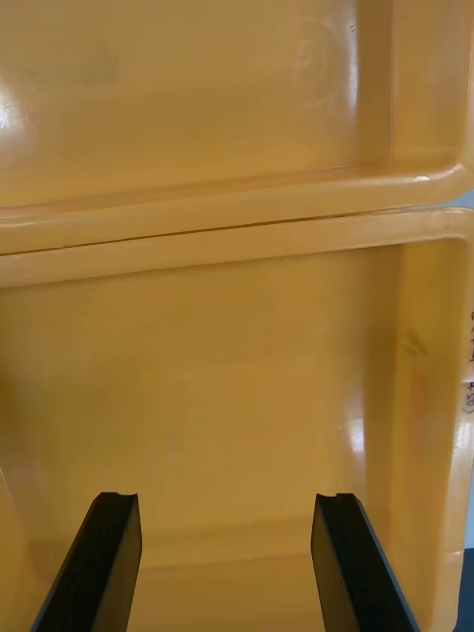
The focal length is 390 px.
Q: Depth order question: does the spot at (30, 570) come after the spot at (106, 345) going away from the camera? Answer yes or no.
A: Yes.
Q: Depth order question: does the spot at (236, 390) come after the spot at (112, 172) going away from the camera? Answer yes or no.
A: Yes.
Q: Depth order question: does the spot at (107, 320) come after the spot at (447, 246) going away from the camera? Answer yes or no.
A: Yes.
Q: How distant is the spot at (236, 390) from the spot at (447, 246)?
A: 16.1 cm.
